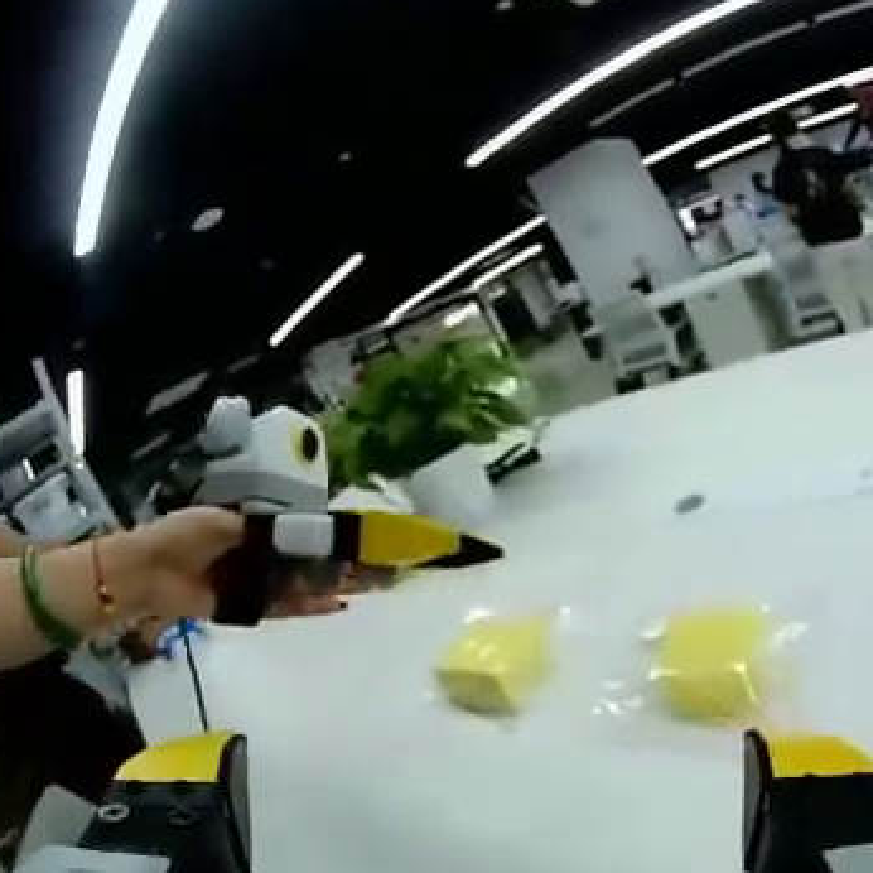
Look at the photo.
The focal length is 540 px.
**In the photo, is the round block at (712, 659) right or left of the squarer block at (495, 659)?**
right

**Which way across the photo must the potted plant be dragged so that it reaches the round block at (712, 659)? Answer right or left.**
right

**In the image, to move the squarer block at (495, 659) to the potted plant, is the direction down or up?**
up

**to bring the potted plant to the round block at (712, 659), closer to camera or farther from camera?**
closer

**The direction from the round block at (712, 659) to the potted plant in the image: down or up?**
up

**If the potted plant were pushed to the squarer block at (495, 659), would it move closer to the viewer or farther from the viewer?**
closer

